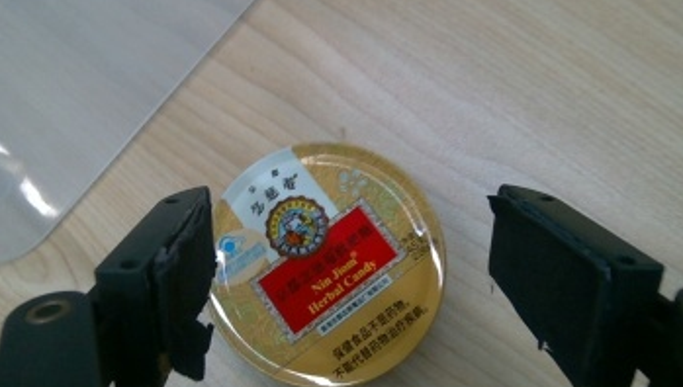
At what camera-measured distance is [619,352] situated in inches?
2.72

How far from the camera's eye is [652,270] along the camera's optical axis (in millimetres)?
65

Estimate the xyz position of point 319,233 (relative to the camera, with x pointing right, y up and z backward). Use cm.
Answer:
(-0.6, -1.1, -12.2)

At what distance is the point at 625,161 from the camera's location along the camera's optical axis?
152 mm

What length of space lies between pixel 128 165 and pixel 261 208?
62mm

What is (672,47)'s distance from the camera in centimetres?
16.1

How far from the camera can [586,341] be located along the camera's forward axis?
0.231ft

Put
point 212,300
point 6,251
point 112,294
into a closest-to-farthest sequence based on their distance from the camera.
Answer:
point 112,294, point 212,300, point 6,251

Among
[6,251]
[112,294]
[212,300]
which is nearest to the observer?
[112,294]

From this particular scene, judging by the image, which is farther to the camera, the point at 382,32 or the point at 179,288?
the point at 382,32

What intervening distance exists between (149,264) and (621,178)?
0.503 ft

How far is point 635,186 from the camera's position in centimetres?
15.1

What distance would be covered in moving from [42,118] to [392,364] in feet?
0.49

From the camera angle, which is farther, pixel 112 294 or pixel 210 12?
pixel 210 12

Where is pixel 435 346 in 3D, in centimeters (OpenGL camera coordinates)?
(3.0, -4.9, -13.9)

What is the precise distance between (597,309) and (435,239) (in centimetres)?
5.6

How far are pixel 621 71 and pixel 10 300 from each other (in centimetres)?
23.1

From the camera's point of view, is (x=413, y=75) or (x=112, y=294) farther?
(x=413, y=75)

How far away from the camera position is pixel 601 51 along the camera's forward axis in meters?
0.16

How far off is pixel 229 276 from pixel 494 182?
3.69 inches

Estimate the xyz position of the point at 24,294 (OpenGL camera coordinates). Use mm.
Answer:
(-109, -35, -140)

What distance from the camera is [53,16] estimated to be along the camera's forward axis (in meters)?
0.16

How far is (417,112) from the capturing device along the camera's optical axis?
0.15 metres
